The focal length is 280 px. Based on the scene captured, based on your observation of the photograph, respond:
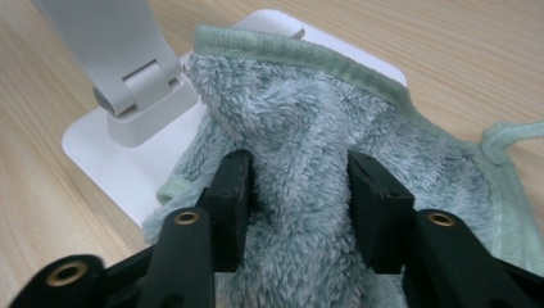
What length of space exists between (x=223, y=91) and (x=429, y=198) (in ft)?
0.33

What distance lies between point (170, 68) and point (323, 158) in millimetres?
90

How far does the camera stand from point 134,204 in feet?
0.44

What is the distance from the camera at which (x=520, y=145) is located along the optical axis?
0.532ft

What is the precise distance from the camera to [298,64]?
5.00 inches

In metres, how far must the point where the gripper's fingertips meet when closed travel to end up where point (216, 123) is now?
0.04

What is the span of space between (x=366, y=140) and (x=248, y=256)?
0.08 metres

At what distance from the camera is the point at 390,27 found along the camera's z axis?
0.23 m

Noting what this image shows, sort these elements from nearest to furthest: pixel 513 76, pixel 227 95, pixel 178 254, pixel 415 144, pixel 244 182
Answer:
1. pixel 178 254
2. pixel 244 182
3. pixel 227 95
4. pixel 415 144
5. pixel 513 76

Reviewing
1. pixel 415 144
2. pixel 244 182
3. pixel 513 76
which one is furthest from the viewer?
pixel 513 76

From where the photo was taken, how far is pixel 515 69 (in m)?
0.20

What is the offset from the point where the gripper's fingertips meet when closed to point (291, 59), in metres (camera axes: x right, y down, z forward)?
(0.000, -0.049, 0.012)

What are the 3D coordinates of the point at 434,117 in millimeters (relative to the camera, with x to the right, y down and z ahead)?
(102, -23, 173)

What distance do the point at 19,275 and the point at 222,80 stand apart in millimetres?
115

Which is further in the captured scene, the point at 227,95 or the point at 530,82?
the point at 530,82

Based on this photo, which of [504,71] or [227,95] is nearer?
[227,95]

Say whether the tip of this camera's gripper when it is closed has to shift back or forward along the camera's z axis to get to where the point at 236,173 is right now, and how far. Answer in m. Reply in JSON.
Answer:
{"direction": "back", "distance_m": 0.029}

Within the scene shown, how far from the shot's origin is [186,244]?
0.06 metres

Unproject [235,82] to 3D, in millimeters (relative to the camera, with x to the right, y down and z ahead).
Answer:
(-14, -28, 109)

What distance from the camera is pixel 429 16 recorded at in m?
0.25

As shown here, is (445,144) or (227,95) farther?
(445,144)

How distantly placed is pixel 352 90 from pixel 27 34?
252 millimetres

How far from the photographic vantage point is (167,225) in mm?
63

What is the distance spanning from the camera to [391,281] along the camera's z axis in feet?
0.28

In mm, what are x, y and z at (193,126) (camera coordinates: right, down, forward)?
(-45, -16, 162)

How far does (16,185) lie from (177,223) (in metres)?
0.13

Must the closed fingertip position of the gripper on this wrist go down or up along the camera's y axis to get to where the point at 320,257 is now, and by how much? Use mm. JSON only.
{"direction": "down", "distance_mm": 24}
